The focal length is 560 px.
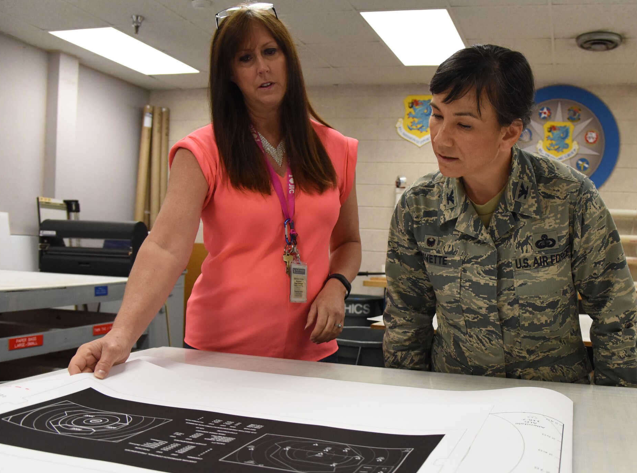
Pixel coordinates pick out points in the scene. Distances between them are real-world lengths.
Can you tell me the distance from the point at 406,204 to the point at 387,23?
132 inches

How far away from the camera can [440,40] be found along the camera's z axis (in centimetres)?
452

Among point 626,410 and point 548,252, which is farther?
point 548,252

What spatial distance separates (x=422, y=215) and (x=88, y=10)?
3914 millimetres

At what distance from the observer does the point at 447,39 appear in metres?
4.52

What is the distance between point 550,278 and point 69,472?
87 centimetres

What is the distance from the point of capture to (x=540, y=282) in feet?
3.51

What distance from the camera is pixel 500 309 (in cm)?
112

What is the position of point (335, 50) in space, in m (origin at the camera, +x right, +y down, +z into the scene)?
(0.14, -1.61, 4.86)

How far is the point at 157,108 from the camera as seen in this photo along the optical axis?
21.3ft

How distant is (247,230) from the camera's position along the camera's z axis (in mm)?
1128

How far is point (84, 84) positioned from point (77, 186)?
104cm

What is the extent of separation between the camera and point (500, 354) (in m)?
1.12

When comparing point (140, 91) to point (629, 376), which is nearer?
point (629, 376)

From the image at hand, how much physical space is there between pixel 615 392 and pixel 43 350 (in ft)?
6.75

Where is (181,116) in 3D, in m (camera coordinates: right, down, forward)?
(-1.62, -1.42, 6.63)

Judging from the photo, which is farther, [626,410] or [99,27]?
[99,27]

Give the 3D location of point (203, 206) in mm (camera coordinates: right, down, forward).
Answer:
(-236, -62, 1149)

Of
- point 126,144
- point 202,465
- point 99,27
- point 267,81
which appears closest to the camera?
point 202,465

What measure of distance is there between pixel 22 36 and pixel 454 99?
4.98m

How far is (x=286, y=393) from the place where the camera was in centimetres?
81

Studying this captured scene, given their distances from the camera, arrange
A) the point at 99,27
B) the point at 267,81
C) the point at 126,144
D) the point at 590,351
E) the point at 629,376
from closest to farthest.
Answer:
the point at 629,376, the point at 267,81, the point at 590,351, the point at 99,27, the point at 126,144

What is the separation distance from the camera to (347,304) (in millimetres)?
4043
